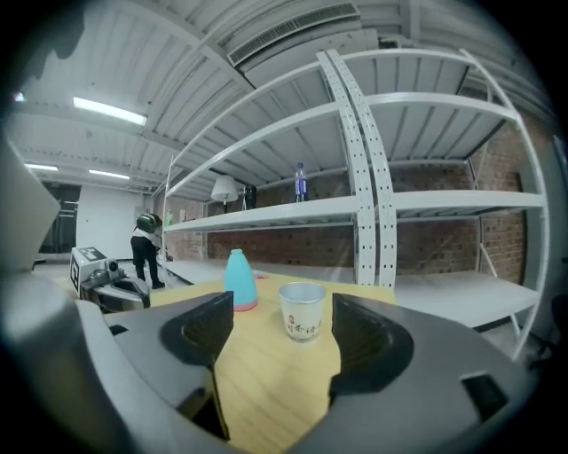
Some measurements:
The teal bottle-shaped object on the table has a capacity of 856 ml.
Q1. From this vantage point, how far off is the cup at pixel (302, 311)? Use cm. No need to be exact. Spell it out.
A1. Seventeen centimetres

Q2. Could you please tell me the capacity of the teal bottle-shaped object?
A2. Its capacity is 856 ml.

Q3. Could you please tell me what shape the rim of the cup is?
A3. Round

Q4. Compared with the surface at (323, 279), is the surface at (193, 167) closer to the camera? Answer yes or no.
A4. No

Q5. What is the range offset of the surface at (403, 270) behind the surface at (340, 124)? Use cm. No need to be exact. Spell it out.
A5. Twenty-one centimetres

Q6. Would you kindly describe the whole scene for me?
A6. A gripper is reaching over a yellowish wooden surface that holds a pale cup and a teal bottle-shaped object with a pink base. Behind it stand tall white metal shelves in front of a brick wall, with a few items on them. A person in dark trousers is standing in the background on the left, under bright ceiling lights.

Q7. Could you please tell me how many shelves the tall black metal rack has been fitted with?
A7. The tall metal rack is actually white rather than black, and at least three shelf levels are visible.

